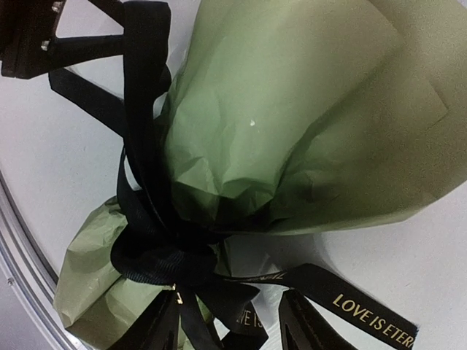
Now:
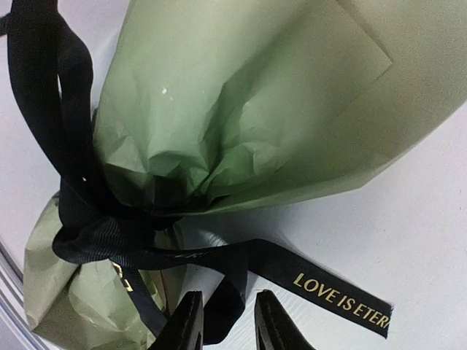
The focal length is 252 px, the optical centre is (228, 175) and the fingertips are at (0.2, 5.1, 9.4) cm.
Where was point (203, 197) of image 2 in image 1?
[260, 217]
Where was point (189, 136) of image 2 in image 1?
[268, 167]
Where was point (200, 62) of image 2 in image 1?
[289, 103]
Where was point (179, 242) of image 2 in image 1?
[227, 253]
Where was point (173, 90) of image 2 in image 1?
[261, 124]
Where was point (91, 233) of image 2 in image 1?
[156, 260]
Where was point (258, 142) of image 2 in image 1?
[320, 173]
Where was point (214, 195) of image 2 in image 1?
[274, 217]
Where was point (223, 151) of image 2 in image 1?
[286, 176]
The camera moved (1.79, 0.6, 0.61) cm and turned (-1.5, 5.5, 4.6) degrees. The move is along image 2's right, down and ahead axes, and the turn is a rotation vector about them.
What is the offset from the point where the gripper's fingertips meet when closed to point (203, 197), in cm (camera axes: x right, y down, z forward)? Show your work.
Same point in image 1: (260, 217)
Lens distortion: small
Without the rotation = (260, 217) rotated by (1.5, -5.5, -4.6) degrees = (239, 208)
Parallax in x = 239 - 203 = 36 px
Pixels from centre = 239 - 228 = 11 px
Depth = (focal length * move right - pixels from centre * move ahead) / parallax = (252 * 1.79 - 11 * 0.61) / 36 = (451.08 - 6.71) / 36 = 444.37 / 36 = 12.3 cm
Right of the camera = (x - centre x) * depth / focal length = (203 - 228) * 12.3 / 252 = -1.2 cm
Down from the camera = (y - centre y) * depth / focal length = (197 - 175) * 12.3 / 252 = 1.1 cm
Offset = (right, down, depth) - fingertips = (-1.2, 1.1, 12.3) - (0.2, 5.1, 9.4) = (-1.4, -4.0, 2.9) cm
Would closing now pinch that exact spot? no
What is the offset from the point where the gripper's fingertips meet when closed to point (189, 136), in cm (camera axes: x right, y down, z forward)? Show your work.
Same point in image 1: (268, 167)
Lens distortion: small
Without the rotation = (268, 167) rotated by (1.5, -5.5, -4.6) degrees = (243, 158)
Parallax in x = 243 - 189 = 54 px
Pixels from centre = 243 - 228 = 15 px
Depth = (focal length * move right - pixels from centre * move ahead) / parallax = (252 * 1.79 - 15 * 0.61) / 54 = (451.08 - 9.15) / 54 = 441.93 / 54 = 8.2 cm
Right of the camera = (x - centre x) * depth / focal length = (189 - 228) * 8.2 / 252 = -1.3 cm
Down from the camera = (y - centre y) * depth / focal length = (136 - 175) * 8.2 / 252 = -1.3 cm
Offset = (right, down, depth) - fingertips = (-1.3, -1.3, 8.2) - (0.2, 5.1, 9.4) = (-1.5, -6.4, -1.2) cm
Would closing now pinch that exact spot? no
